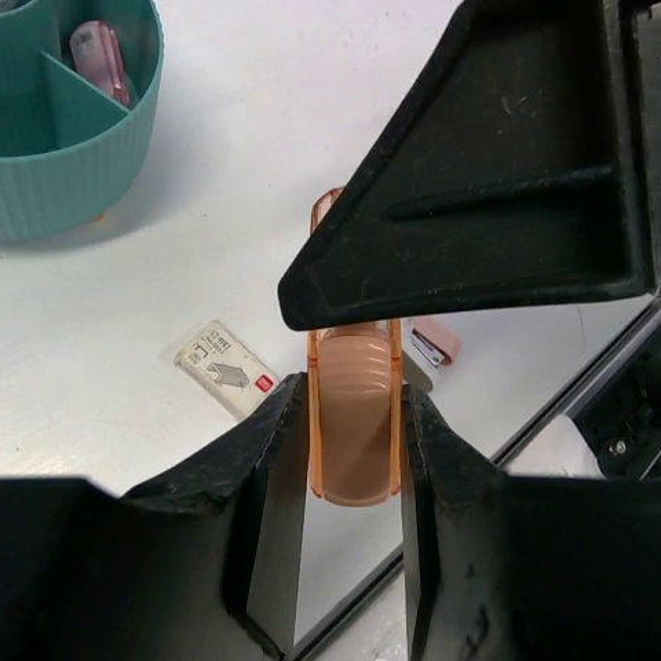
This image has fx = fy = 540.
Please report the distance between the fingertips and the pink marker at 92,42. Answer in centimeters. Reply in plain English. Straight-line range from the fingertips to the pink marker at 92,42: 26.1 centimetres.
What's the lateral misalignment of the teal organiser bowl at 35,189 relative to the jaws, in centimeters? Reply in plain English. For the fingers to line up with the teal organiser bowl, the hand should shift 14.2 centimetres to the left.
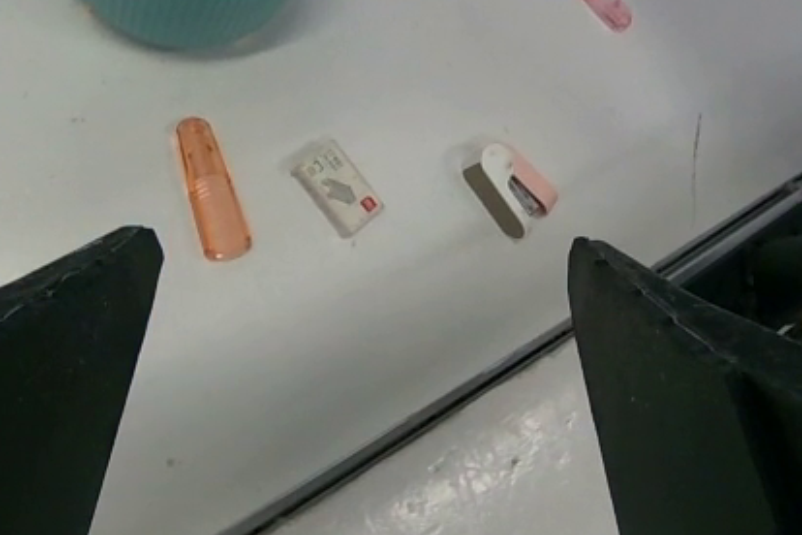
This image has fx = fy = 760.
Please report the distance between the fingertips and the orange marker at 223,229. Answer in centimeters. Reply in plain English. Straight-line range from the fingertips to the orange marker at 223,229: 30.0 centimetres.
